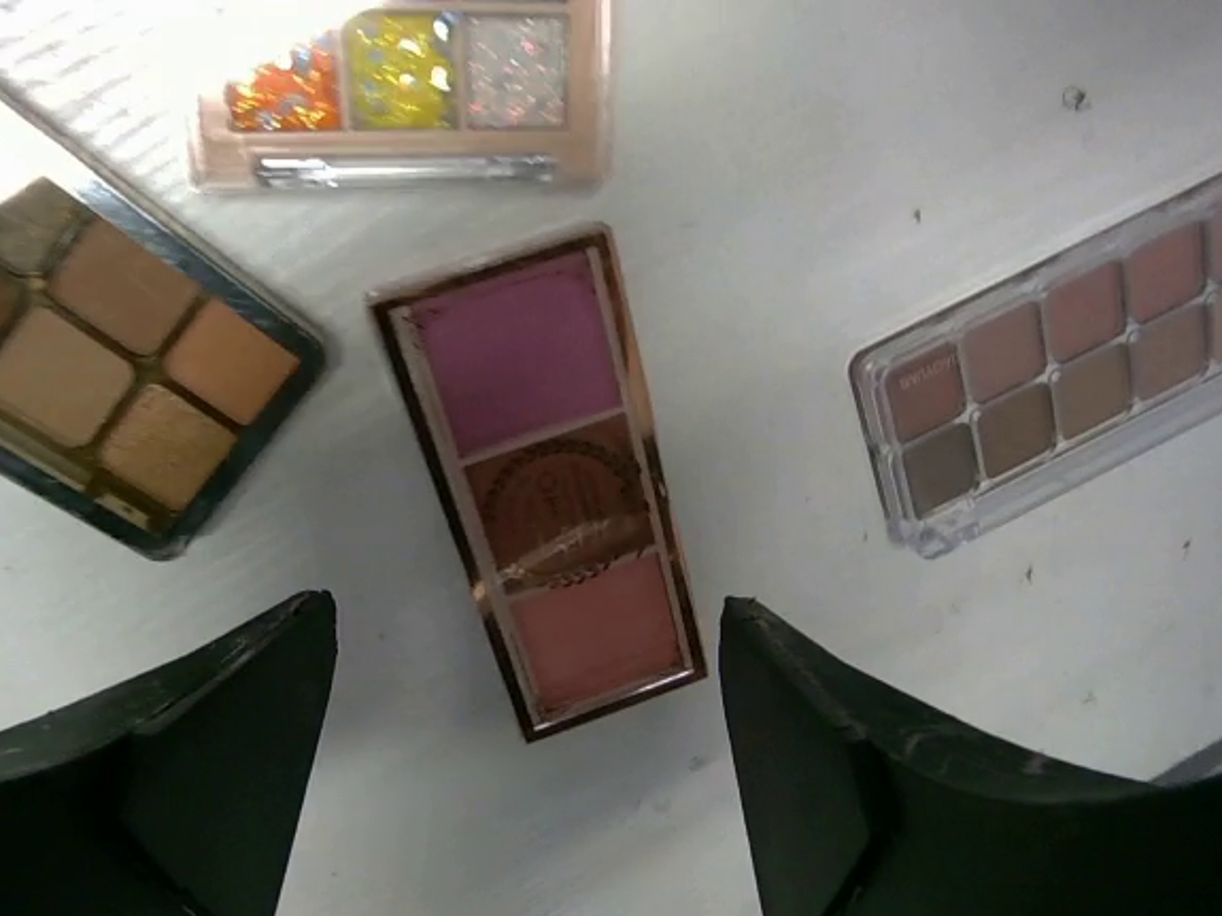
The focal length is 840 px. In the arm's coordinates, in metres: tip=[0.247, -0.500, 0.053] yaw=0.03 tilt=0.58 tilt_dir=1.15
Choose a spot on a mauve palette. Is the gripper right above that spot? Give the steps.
Mauve palette: at (1070, 351)
Spot straight below the gripper: (492, 553)
Gap right in the picture: about 0.132 m
Gap up in the picture: about 0.037 m
Picture right, in the arm's axes = (cos(yaw), sin(yaw)) = (cos(0.03), sin(0.03)) = (1.000, 0.030)
Picture up, in the arm's axes = (-sin(yaw), cos(yaw)) = (-0.030, 1.000)
Move = gap right * picture right + gap up * picture up = 0.132 * (1.000, 0.030) + 0.037 * (-0.030, 1.000) = (0.131, 0.041) m
Goal = tip + move = (0.247, -0.500) + (0.131, 0.041) = (0.378, -0.459) m
Distance to move = sqrt(0.131^2 + 0.041^2) = 0.137 m
Lined up (within 0.02 m)? 0.137 >= 0.02, so no
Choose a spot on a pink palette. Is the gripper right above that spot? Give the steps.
Pink palette: at (538, 479)
Spot straight below the gripper: (492, 553)
Gap right in the picture: about 0.009 m
Gap up in the picture: about 0.016 m
Picture right, in the arm's axes = (cos(yaw), sin(yaw)) = (cos(0.03), sin(0.03)) = (1.000, 0.030)
Picture up, in the arm's axes = (-sin(yaw), cos(yaw)) = (-0.030, 1.000)
Move = gap right * picture right + gap up * picture up = 0.009 * (1.000, 0.030) + 0.016 * (-0.030, 1.000) = (0.009, 0.016) m
Goal = tip + move = (0.247, -0.500) + (0.009, 0.016) = (0.256, -0.484) m
Distance to move = sqrt(0.009^2 + 0.016^2) = 0.018 m
Lined up (within 0.02 m)? 0.018 < 0.02, so yes
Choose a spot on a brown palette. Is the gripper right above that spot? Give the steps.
Brown palette: at (71, 351)
Spot straight below the gripper: (492, 553)
Gap right in the picture: about -0.072 m
Gap up in the picture: about 0.045 m
Picture right, in the arm's axes = (cos(yaw), sin(yaw)) = (cos(0.03), sin(0.03)) = (1.000, 0.030)
Picture up, in the arm's axes = (-sin(yaw), cos(yaw)) = (-0.030, 1.000)
Move = gap right * picture right + gap up * picture up = -0.072 * (1.000, 0.030) + 0.045 * (-0.030, 1.000) = (-0.073, 0.043) m
Goal = tip + move = (0.247, -0.500) + (-0.073, 0.043) = (0.174, -0.457) m
Distance to move = sqrt((-0.073)^2 + 0.043^2) = 0.085 m
Lined up (within 0.02 m)? 0.085 >= 0.02, so no
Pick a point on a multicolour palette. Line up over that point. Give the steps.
Multicolour palette: at (402, 88)
Spot straight below the gripper: (492, 553)
Gap right in the picture: about -0.013 m
Gap up in the picture: about 0.086 m
Picture right, in the arm's axes = (cos(yaw), sin(yaw)) = (cos(0.03), sin(0.03)) = (1.000, 0.030)
Picture up, in the arm's axes = (-sin(yaw), cos(yaw)) = (-0.030, 1.000)
Move = gap right * picture right + gap up * picture up = -0.013 * (1.000, 0.030) + 0.086 * (-0.030, 1.000) = (-0.016, 0.086) m
Goal = tip + move = (0.247, -0.500) + (-0.016, 0.086) = (0.231, -0.414) m
Distance to move = sqrt((-0.016)^2 + 0.086^2) = 0.087 m
Lined up to begin with (within 0.02 m)? 0.087 >= 0.02, so no
